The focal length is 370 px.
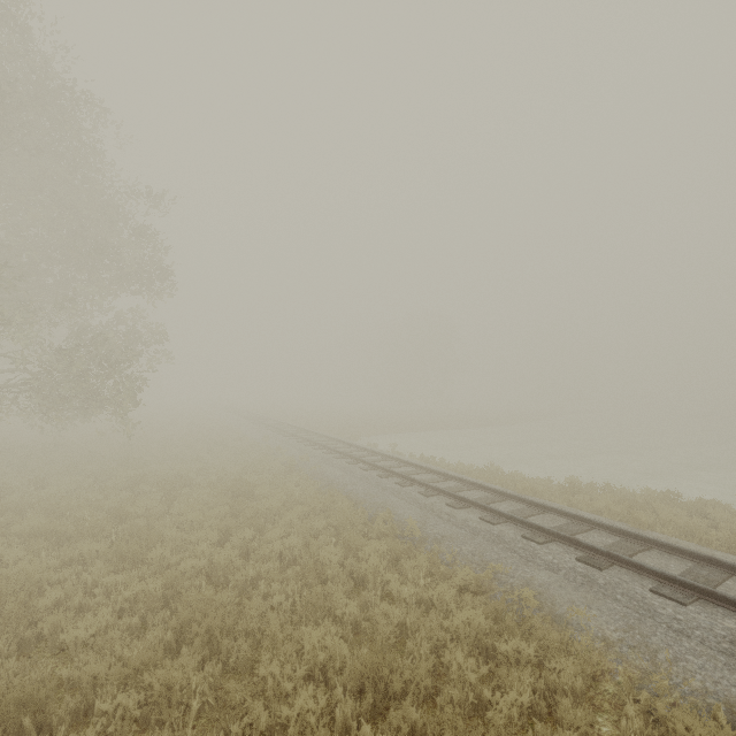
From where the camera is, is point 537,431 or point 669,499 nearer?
point 669,499

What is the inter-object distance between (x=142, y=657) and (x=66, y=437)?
23.5m

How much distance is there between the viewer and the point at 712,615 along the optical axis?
17.9ft

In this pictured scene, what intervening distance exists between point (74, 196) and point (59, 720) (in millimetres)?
19108

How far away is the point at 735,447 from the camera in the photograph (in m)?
33.3

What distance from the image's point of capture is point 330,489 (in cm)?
1266

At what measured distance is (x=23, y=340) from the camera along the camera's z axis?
12.3 m

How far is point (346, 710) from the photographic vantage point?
407 centimetres

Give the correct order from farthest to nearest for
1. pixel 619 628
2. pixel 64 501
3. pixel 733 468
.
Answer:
pixel 733 468 → pixel 64 501 → pixel 619 628

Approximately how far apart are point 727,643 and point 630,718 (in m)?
2.22

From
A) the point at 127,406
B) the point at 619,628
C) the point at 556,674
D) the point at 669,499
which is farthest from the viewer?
the point at 127,406

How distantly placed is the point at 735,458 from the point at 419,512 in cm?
3164

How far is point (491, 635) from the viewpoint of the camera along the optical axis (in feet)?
18.2

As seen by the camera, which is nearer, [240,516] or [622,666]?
[622,666]

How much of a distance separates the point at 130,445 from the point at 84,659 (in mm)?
16019

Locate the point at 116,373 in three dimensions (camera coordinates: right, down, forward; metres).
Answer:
(-10.09, 0.21, 14.77)

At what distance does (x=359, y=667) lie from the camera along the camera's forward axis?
171 inches

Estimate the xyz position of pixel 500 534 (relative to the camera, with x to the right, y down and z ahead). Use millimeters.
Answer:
(3014, 3771, 8352)

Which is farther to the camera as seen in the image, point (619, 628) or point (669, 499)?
point (669, 499)

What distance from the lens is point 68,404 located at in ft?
47.7

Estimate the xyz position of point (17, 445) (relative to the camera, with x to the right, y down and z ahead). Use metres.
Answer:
(-16.85, 3.73, 17.70)

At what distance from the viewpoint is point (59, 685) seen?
469 cm

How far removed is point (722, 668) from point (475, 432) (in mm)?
31460
